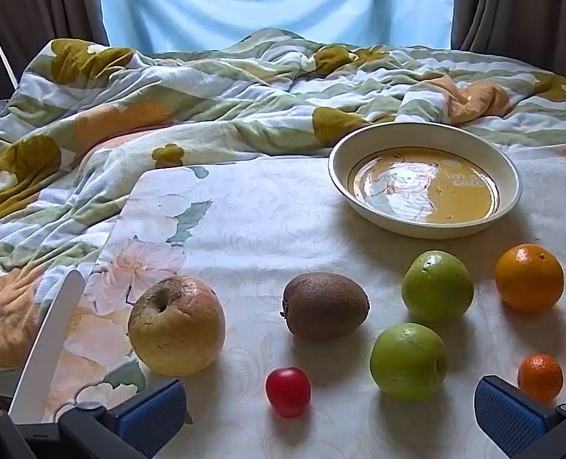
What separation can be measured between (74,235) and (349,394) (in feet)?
2.14

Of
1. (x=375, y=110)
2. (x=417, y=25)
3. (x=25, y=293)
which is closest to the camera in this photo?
(x=25, y=293)

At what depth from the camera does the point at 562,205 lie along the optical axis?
0.42 m

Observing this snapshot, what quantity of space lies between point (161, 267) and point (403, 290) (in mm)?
215

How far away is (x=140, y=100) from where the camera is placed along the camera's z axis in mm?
962

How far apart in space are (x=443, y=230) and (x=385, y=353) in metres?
0.14

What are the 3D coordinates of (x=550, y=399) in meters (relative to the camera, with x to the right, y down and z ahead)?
(0.179, 0.112, 0.248)

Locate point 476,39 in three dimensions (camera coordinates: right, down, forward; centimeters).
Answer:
(64.5, -67.7, 135.5)

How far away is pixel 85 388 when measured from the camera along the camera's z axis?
309 millimetres

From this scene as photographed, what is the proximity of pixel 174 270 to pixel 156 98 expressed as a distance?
697 millimetres

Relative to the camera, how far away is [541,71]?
1.17 metres

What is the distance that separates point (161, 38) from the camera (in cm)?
156.8

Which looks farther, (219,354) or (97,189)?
(97,189)

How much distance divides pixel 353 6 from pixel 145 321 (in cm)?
151.3

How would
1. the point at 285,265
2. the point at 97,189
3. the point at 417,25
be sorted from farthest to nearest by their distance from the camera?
1. the point at 417,25
2. the point at 97,189
3. the point at 285,265

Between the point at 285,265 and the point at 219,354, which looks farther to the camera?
the point at 285,265

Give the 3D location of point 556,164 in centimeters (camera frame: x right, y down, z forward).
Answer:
(33.5, -9.0, 48.4)

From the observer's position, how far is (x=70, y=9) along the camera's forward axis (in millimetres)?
1305

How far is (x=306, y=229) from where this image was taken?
0.42 metres

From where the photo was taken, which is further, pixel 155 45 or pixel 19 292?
pixel 155 45

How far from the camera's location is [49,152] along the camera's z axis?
0.93m

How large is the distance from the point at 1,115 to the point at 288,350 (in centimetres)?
110.4

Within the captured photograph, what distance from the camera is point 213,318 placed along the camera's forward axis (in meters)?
0.29
